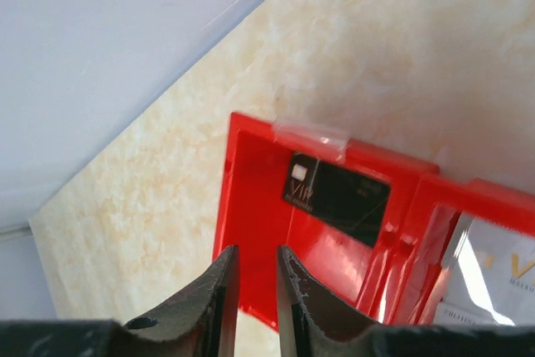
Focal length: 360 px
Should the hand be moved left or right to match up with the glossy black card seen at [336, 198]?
Right, that's it.

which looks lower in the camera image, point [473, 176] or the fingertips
The fingertips are lower in the camera image.

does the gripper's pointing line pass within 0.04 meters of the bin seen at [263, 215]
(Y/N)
N

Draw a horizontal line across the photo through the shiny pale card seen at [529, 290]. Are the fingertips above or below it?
In the photo, the fingertips are above the shiny pale card seen at [529, 290].

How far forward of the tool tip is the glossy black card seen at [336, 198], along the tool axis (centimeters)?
Something like 8.1 centimeters.

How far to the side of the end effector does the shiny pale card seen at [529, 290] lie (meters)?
About 0.141 meters right.

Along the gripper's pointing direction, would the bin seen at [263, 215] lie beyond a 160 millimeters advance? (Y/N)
N

